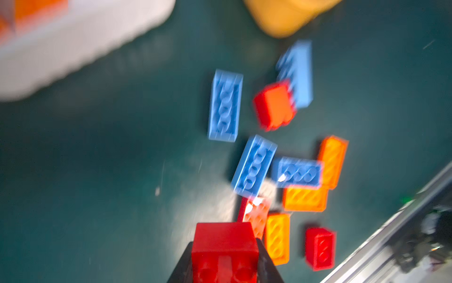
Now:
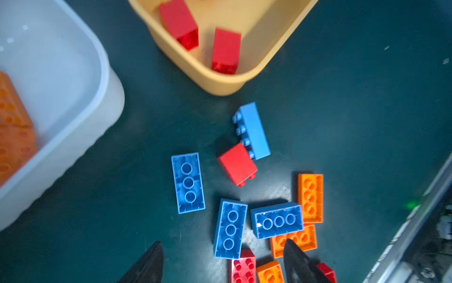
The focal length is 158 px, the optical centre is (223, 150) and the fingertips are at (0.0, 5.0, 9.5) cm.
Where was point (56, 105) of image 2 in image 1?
out of view
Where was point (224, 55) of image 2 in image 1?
out of view
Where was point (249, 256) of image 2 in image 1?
[265, 199]
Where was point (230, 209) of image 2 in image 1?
[257, 150]
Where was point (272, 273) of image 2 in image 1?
[278, 223]
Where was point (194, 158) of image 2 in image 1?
[234, 88]
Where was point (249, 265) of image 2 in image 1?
[263, 208]
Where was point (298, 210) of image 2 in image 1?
[318, 170]
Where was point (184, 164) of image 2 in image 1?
[223, 91]
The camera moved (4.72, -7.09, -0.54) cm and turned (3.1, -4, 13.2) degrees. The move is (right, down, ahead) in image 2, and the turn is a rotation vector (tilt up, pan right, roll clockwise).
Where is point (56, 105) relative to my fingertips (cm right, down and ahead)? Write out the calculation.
Match in image 1: out of view, so can't triangulate
Depth by eye ≈ 18.7 cm
Right of the camera ≈ -19.7 cm
Down from the camera ≈ -5.1 cm
Offset = (right, down, depth) - fingertips = (-19.7, -5.1, 18.7) - (0.0, 5.0, 9.5) = (-19.7, -10.1, 9.2) cm
Between the fingers? no
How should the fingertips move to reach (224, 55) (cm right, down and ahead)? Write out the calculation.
Match in image 1: out of view, so can't triangulate
Depth by eye ≈ 19.0 cm
Right of the camera ≈ 0.2 cm
Down from the camera ≈ -10.7 cm
Offset = (right, down, depth) - fingertips = (0.2, -10.7, 19.0) - (0.0, 5.0, 9.5) = (0.2, -15.7, 9.5) cm
Between the fingers? no
